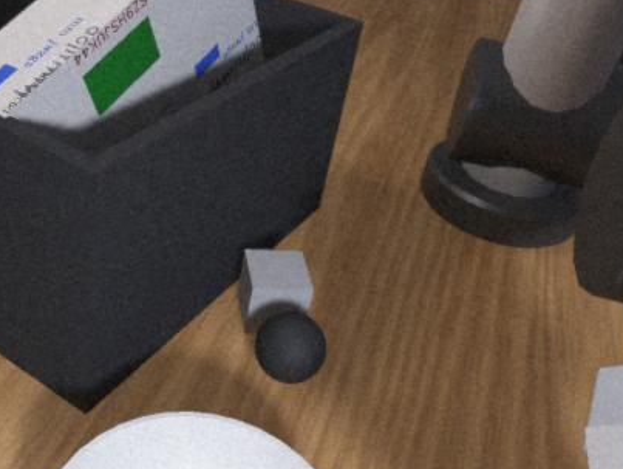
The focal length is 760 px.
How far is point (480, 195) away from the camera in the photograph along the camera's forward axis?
67.1 cm

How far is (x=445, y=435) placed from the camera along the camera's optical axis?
49.3 cm

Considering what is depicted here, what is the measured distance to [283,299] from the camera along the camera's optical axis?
51.5cm

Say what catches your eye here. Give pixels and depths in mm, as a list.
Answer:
- cube (272, 285): 510 mm

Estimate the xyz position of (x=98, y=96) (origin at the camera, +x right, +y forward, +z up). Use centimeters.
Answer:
(-12.4, 42.7, 8.0)

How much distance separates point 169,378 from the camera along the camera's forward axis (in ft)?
1.575

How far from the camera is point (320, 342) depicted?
482 millimetres

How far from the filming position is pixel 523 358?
0.567 meters

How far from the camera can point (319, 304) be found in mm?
569

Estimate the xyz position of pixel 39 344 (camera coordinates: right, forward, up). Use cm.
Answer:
(-16.1, 43.5, -6.5)

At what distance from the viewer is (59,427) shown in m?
0.431

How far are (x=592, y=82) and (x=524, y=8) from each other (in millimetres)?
76
